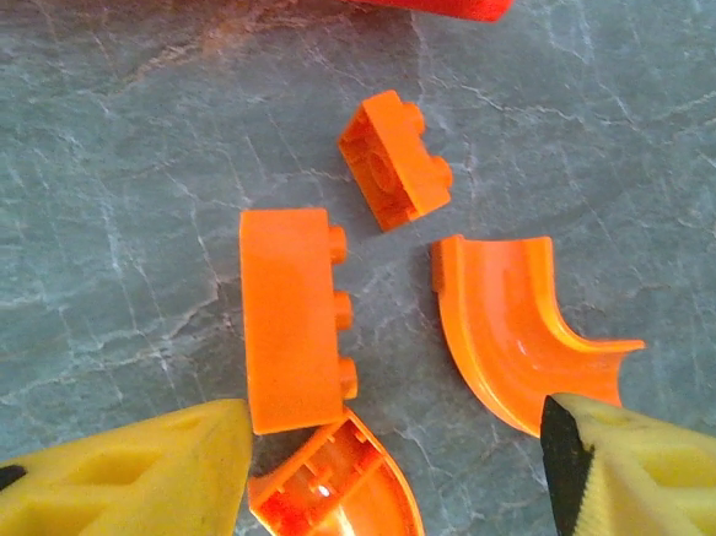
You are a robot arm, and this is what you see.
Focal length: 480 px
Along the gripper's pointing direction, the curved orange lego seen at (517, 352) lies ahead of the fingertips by 2 in.
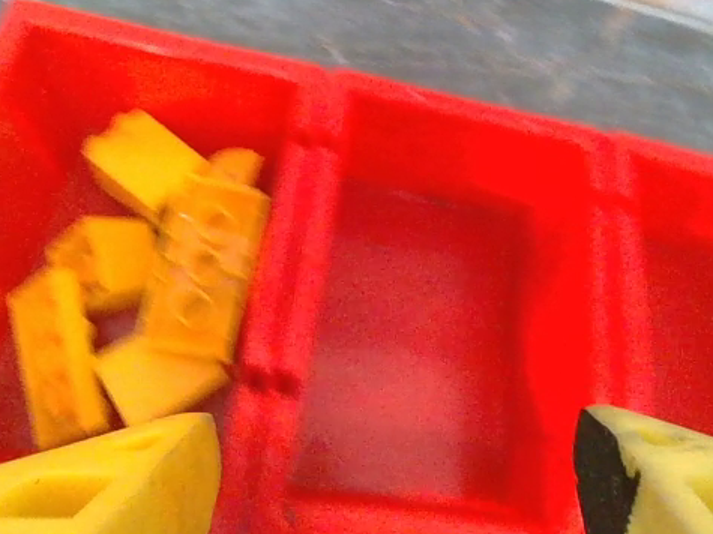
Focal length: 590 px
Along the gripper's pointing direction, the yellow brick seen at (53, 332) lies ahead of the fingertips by 5 in.
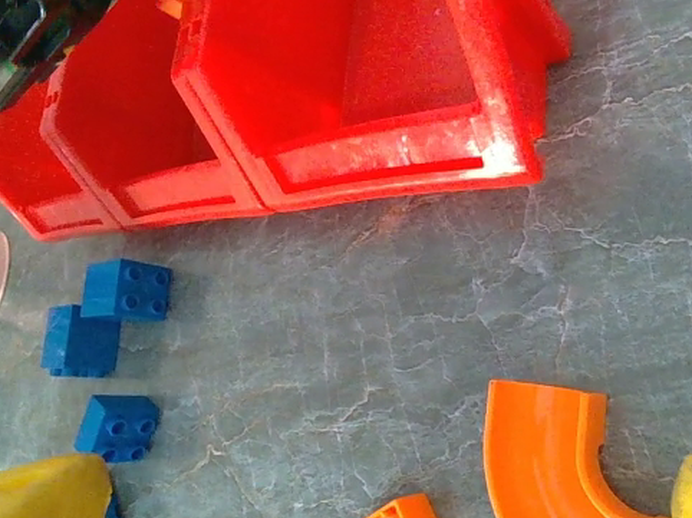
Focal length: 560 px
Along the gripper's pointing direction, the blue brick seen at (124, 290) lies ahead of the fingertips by 8 in.
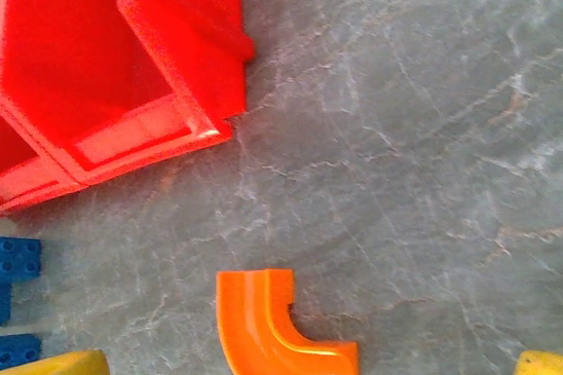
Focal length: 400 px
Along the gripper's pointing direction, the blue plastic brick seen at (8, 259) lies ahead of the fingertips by 8 in.
